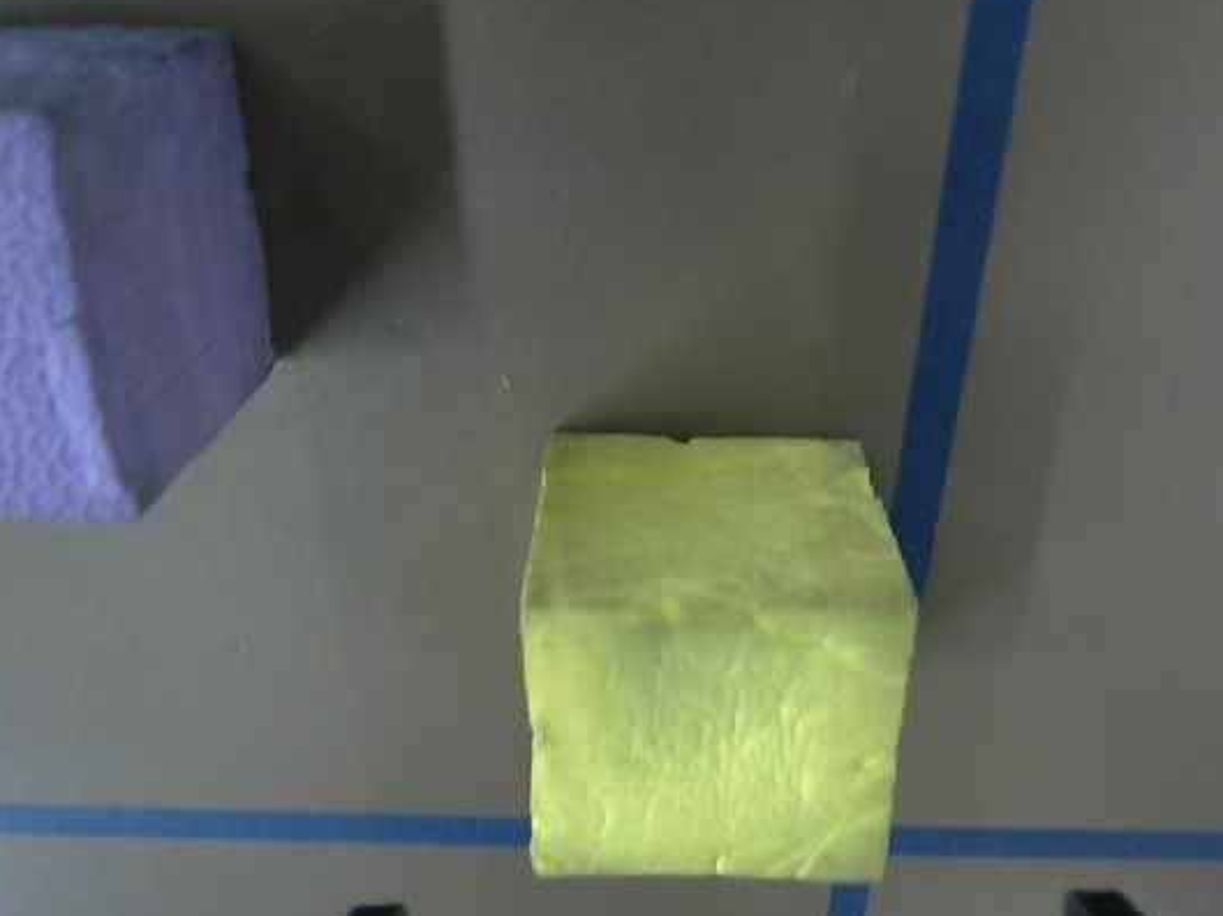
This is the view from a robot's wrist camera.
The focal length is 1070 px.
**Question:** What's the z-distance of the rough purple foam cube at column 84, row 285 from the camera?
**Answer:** 5.4 inches

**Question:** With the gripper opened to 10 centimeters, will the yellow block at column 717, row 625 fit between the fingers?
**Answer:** Yep

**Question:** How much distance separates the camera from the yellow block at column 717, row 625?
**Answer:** 6.4 inches

